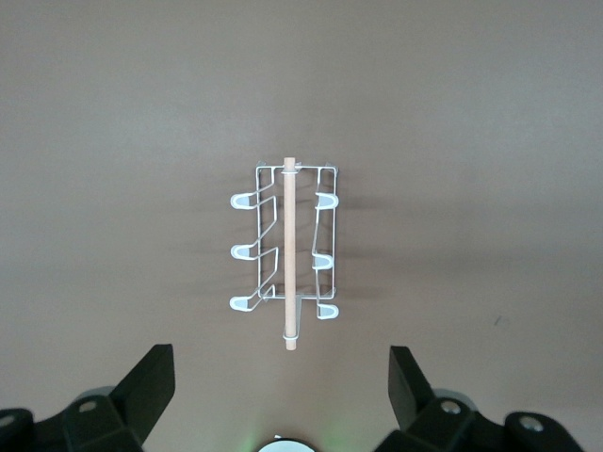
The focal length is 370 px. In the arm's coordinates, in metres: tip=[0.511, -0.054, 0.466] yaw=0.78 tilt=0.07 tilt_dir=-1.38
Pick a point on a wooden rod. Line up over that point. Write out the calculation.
Wooden rod: pixel (289, 160)
Where the gripper would land: (308, 226)
Error right in the picture ≈ -0.015 m
Error up in the picture ≈ 0.105 m
Picture right, in the arm's axes = (cos(yaw), sin(yaw)) = (cos(0.78), sin(0.78)) = (0.711, 0.703)
Picture up, in the arm's axes = (-sin(yaw), cos(yaw)) = (-0.703, 0.711)
Move = error right * picture right + error up * picture up = -0.015 * (0.711, 0.703) + 0.105 * (-0.703, 0.711) = (-0.084, 0.064) m
New position = tip + move = (0.511, -0.054) + (-0.084, 0.064) = (0.427, 0.010) m
Distance to move = sqrt((-0.084)^2 + 0.064^2) = 0.106 m
Lined up before moving (within 0.02 m)? 0.106 >= 0.02, so no
